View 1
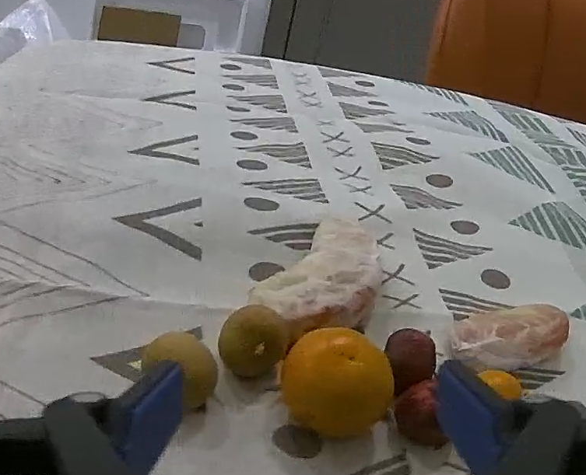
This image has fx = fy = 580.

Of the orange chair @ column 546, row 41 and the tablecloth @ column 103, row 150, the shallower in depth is the tablecloth.
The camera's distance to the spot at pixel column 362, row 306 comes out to 24.2 cm.
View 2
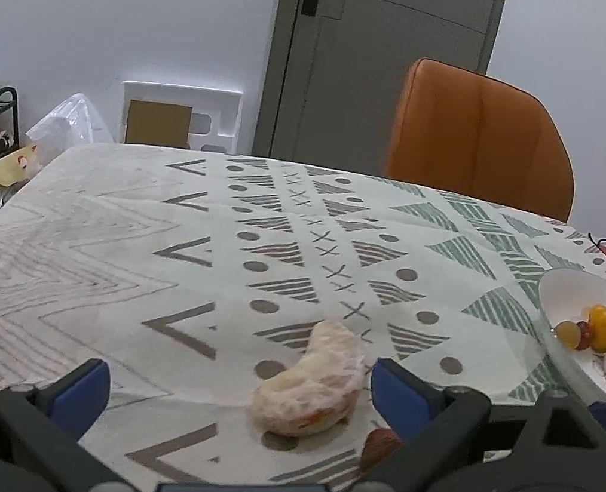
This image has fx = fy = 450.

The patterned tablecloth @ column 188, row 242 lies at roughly 32.8 cm from the camera.
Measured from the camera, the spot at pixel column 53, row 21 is 132.4 cm away.
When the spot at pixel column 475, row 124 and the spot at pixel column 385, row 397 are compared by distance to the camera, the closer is the spot at pixel column 385, row 397.
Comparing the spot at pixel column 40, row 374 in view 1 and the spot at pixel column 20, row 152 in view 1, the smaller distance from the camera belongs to the spot at pixel column 40, row 374 in view 1.
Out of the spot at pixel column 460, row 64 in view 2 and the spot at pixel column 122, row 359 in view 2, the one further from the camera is the spot at pixel column 460, row 64 in view 2.
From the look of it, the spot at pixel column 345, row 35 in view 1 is 167.5 cm from the camera.
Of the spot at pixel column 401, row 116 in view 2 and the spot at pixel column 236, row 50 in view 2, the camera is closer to the spot at pixel column 401, row 116 in view 2.
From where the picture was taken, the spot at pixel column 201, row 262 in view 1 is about 26.3 cm away.
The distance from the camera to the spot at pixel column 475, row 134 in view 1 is 46.8 cm.
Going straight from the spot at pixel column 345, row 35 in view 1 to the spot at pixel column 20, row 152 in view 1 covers 151.0 cm.
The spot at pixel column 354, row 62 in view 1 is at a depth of 172.5 cm.
